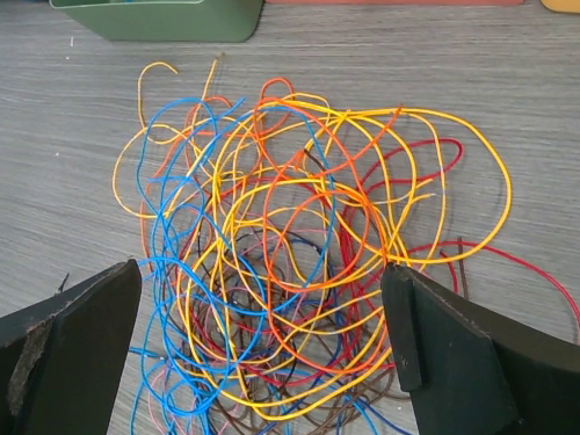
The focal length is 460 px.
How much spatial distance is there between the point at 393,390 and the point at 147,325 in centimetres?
19.2

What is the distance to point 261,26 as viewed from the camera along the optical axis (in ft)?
1.167

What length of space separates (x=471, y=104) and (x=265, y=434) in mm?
248

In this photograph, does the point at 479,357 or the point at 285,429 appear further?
the point at 285,429

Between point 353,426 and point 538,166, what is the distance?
18.7cm

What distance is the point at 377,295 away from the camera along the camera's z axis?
0.278m

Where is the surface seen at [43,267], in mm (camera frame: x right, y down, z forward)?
(-233, 47, 415)

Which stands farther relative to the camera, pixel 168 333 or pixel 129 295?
pixel 168 333

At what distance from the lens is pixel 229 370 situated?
285mm

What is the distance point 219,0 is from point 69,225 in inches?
9.53

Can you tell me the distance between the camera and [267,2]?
0.356m

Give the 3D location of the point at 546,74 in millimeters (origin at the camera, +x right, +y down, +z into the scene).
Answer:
(147, -82, 265)

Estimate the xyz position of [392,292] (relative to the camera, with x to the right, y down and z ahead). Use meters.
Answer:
(0.033, 0.025, 0.149)

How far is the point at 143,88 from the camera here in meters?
0.398

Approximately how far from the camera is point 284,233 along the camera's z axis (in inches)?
12.45

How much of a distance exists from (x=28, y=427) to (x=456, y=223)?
0.801 feet

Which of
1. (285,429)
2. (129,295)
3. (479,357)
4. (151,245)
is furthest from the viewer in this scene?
(151,245)

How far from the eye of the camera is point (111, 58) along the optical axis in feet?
1.388

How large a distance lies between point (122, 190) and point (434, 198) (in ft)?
0.846

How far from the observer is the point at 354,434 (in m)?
0.276

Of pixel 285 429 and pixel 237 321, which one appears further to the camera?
pixel 237 321

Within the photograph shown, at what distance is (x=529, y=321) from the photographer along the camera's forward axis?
24.9cm

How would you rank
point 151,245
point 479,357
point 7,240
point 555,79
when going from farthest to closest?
point 7,240 > point 151,245 > point 555,79 > point 479,357
